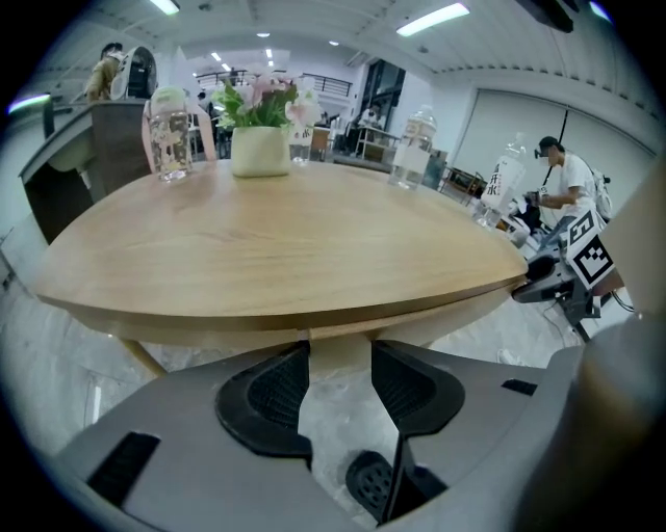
Comparing how far the spot at pixel <195, 309> and the spot at pixel <261, 147> are from the camera, the farther is the spot at pixel <261, 147>.
As the crow flies, the flower pot located at <261, 151> to the spot at pixel <337, 404> is 58.1 centimeters.
For the flower pot located at <261, 151> versus the spot at pixel <444, 297>, the deeper object is the flower pot located at <261, 151>.
